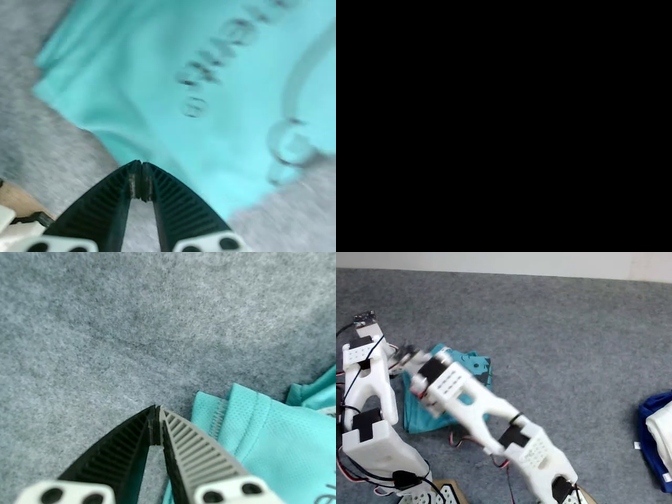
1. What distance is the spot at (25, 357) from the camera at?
14.3 cm
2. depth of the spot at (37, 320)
13.7 cm
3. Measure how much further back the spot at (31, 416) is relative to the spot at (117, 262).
2.6 cm
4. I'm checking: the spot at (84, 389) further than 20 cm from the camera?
no
